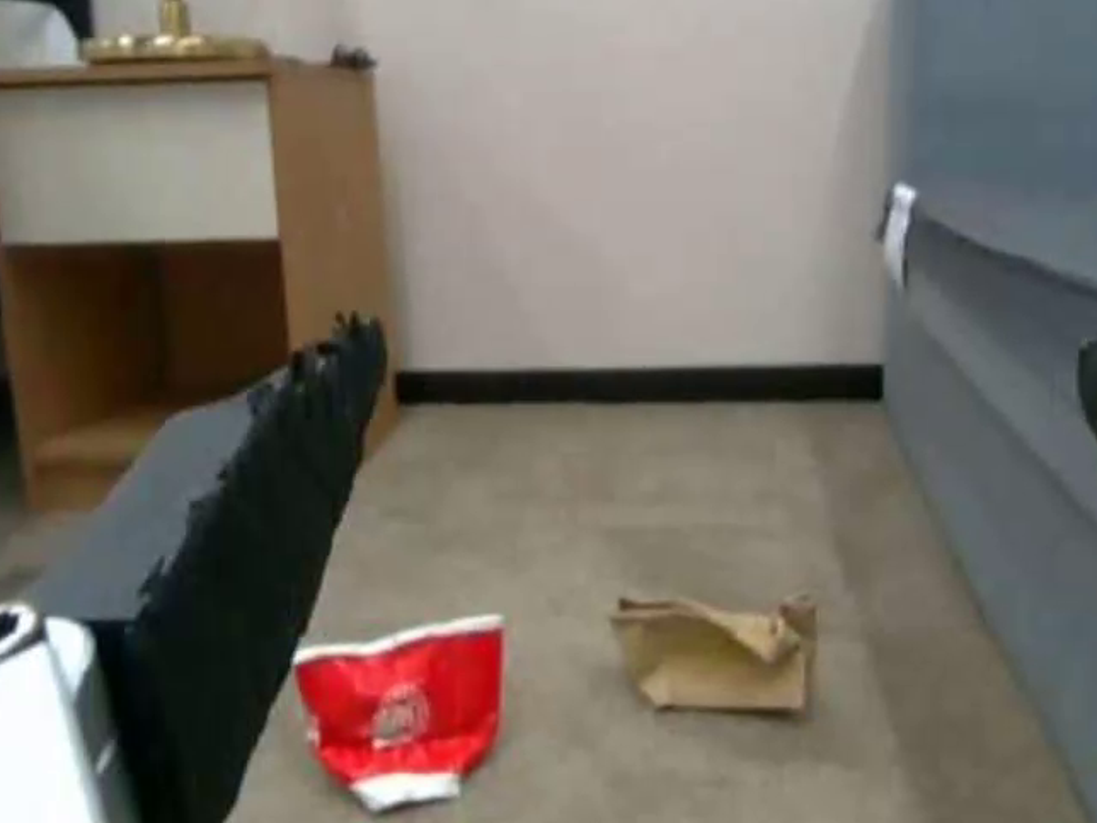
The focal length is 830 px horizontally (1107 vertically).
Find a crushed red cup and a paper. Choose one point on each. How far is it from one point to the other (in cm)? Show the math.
Crushed red cup: pixel (402, 706), depth ≈ 66.5 cm
Paper: pixel (697, 655), depth ≈ 74.3 cm
Offset in the image plane ≈ 24.1 cm
Depth offset = 74.3 − 66.5 = 7.8 cm
Straight-line distance = √(offset in the image plane² + depth offset²) = √(24.1² + 7.8²) = 25.3 cm
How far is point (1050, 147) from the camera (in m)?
1.17
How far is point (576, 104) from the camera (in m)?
1.39
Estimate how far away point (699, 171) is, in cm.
139.3
